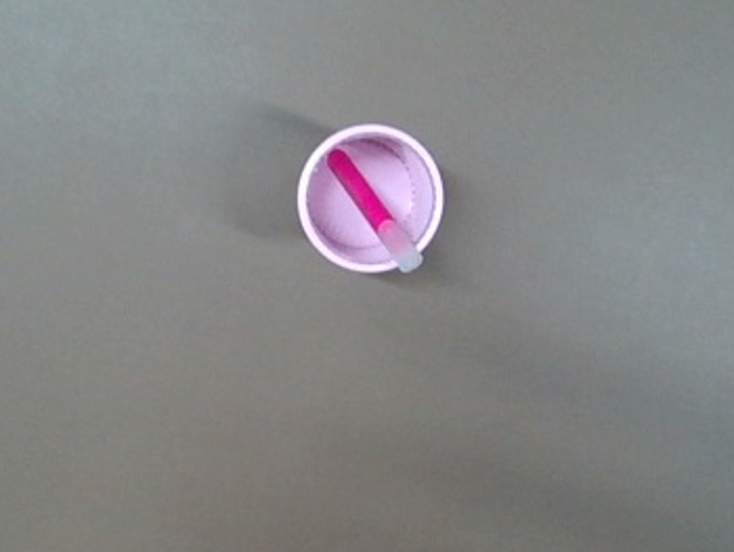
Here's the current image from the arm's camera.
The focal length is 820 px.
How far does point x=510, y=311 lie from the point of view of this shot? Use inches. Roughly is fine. Somewhere near 25 inches.
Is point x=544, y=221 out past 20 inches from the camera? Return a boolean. true
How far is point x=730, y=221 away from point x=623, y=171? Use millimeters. Around 95 millimeters.
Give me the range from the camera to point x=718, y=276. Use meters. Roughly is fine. Roughly 0.64 meters.
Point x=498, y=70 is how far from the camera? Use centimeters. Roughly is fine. Depth: 61 centimeters.
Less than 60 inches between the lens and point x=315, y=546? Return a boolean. true
